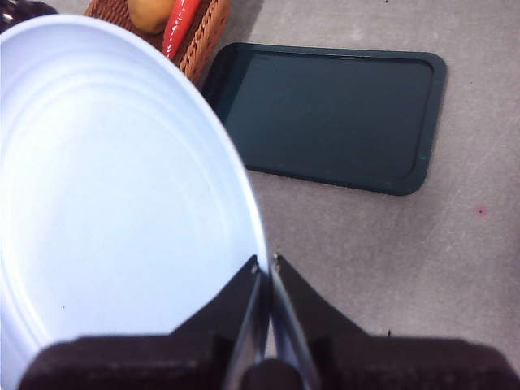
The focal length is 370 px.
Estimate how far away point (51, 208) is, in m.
0.18
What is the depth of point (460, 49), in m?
0.39
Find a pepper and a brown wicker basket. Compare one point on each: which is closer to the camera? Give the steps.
Pepper: at (171, 40), depth ≈ 44.4 cm
Brown wicker basket: at (199, 42), depth ≈ 40.2 cm
Compare the depths: 40.2 < 44.4
Answer: brown wicker basket
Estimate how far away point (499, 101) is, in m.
0.36
